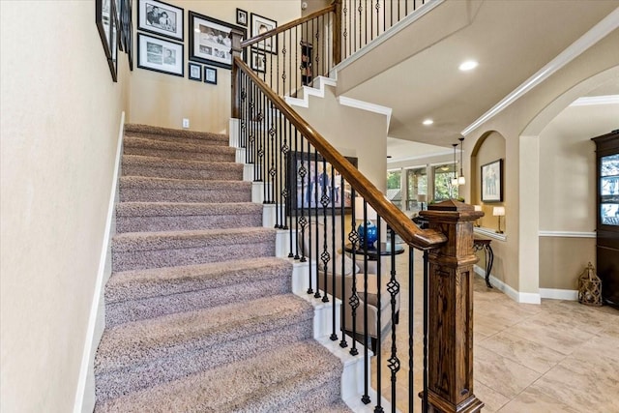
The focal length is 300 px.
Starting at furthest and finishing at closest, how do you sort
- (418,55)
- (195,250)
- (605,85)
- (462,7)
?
(605,85) → (418,55) → (462,7) → (195,250)

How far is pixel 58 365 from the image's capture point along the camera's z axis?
2.65ft

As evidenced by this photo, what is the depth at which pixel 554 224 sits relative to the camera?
3.99 m

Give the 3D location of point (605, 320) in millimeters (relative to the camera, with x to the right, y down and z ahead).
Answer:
(3194, 1230, 3242)

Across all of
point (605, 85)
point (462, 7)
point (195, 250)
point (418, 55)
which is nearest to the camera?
point (195, 250)

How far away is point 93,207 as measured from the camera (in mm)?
1295

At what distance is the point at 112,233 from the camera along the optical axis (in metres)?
1.79

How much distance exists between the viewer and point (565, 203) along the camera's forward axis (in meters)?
3.93

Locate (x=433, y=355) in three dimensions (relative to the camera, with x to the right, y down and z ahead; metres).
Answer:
(0.45, 0.53, 1.08)

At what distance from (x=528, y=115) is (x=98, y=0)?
4202 millimetres

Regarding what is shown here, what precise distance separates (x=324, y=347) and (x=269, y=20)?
4952 millimetres

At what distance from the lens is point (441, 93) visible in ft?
12.1

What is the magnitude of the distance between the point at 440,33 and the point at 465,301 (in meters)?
2.36

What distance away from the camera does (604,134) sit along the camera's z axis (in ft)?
12.1

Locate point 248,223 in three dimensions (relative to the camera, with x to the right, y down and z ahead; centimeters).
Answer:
(-48, 14, 236)

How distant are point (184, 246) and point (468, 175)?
5.39 meters

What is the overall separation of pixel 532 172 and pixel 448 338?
3.67 meters

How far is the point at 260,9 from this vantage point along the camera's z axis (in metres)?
4.71

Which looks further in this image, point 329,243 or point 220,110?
point 220,110

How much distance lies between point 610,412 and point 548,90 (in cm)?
297

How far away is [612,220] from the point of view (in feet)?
11.6

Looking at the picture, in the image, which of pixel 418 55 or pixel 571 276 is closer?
pixel 418 55

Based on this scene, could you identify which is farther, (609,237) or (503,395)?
(609,237)
